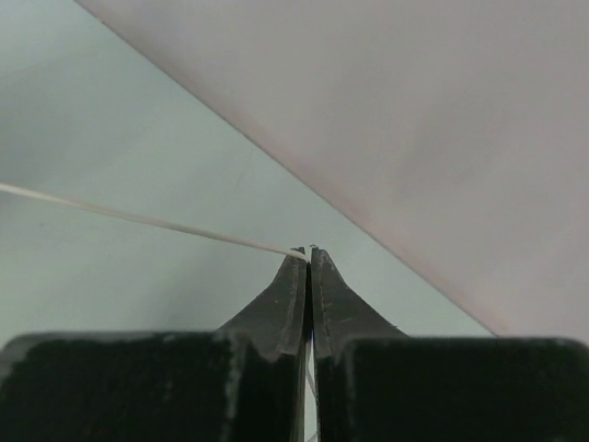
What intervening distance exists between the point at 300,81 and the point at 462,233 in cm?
23.8

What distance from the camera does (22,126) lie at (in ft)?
1.44

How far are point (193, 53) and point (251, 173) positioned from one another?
0.15 meters

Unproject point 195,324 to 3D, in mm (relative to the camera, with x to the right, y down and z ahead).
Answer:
(-93, 96, 411)

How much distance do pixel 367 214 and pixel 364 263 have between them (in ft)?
0.19

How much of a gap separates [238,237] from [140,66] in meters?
0.25

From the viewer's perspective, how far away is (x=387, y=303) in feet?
1.64

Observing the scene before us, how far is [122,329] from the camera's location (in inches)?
15.17

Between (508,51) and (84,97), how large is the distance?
1.410 ft

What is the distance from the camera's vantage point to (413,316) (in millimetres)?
506

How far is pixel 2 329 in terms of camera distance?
352 mm

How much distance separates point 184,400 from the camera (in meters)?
0.03

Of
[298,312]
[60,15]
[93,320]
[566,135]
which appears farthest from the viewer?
[60,15]

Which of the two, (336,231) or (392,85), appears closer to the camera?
(392,85)

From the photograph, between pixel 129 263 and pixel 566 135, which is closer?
pixel 566 135

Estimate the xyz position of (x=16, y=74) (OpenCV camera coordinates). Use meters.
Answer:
(-0.297, -0.157, 0.462)

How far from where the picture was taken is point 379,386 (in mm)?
32

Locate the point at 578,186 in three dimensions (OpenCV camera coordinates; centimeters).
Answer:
(24.8, -3.0, 36.2)

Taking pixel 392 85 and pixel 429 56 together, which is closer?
pixel 429 56

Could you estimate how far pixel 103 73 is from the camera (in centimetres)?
50.4

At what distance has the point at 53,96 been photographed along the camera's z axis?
18.35 inches

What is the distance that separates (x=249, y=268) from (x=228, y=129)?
0.599 feet

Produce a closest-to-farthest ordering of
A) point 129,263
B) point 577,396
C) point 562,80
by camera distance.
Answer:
point 577,396 → point 562,80 → point 129,263
